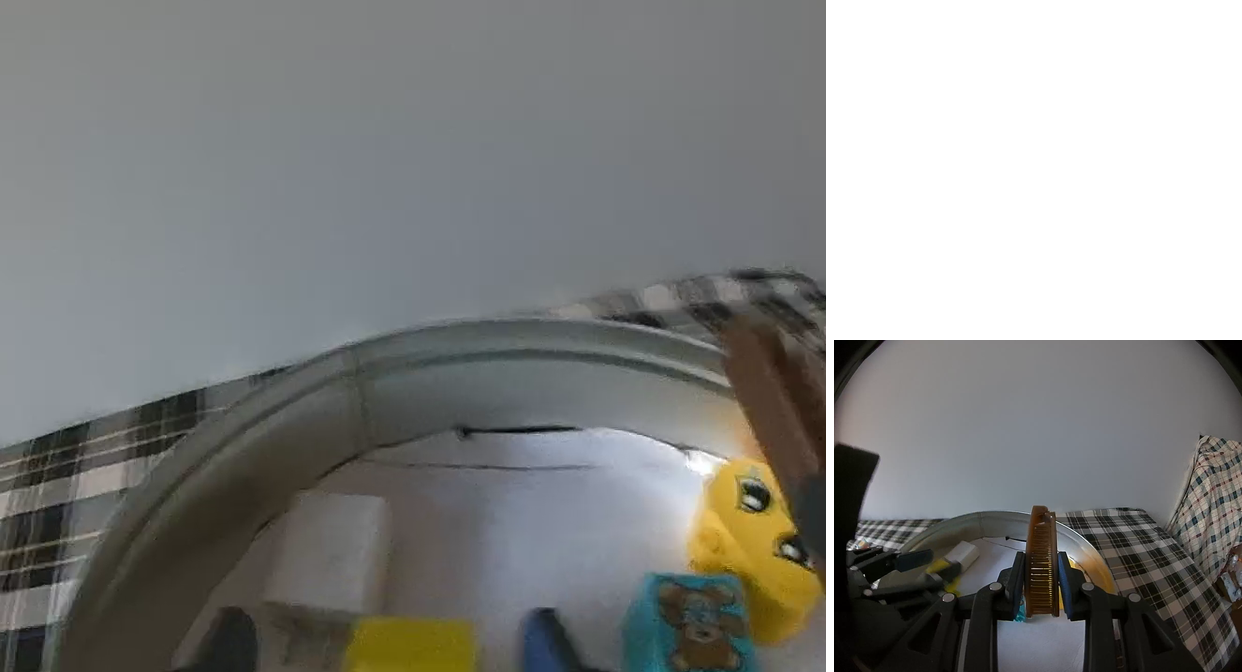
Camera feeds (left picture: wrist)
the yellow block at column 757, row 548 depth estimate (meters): 0.150
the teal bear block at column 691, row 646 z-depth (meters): 0.123
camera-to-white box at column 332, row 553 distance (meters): 0.169
